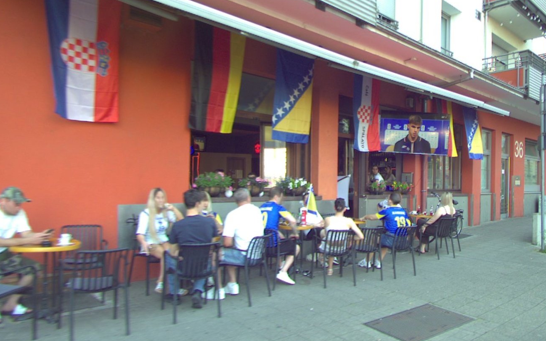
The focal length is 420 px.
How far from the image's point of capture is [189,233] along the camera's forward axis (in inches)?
171

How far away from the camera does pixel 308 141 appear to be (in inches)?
332

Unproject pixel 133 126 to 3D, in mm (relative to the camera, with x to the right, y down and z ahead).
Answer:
(-1865, -564, 5927)

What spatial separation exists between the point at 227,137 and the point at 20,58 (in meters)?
11.0

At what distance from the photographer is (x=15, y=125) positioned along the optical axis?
17.6ft

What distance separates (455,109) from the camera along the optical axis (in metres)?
11.5

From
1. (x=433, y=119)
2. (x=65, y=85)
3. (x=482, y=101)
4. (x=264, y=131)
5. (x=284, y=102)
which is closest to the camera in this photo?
(x=65, y=85)

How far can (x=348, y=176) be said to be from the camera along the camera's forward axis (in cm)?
938

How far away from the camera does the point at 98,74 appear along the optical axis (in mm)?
5414

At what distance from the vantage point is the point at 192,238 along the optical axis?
4338 mm

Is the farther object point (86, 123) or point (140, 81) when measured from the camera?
point (140, 81)

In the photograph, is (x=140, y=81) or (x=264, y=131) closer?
(x=140, y=81)

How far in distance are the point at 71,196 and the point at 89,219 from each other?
0.34m

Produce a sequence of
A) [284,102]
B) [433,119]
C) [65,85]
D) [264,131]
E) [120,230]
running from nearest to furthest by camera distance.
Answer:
[65,85]
[120,230]
[284,102]
[264,131]
[433,119]

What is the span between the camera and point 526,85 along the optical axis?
1146cm

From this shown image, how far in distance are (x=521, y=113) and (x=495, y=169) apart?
8.12 ft

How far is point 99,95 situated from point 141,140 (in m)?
0.78

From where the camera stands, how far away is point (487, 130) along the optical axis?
43.9 ft

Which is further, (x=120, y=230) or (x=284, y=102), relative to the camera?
(x=284, y=102)

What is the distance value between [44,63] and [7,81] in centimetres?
45

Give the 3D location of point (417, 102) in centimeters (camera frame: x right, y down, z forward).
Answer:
(363, -162, 1017)

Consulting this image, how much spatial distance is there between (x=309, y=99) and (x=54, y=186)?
4190 millimetres

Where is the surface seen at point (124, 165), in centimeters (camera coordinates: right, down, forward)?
(-197, -6, 585)
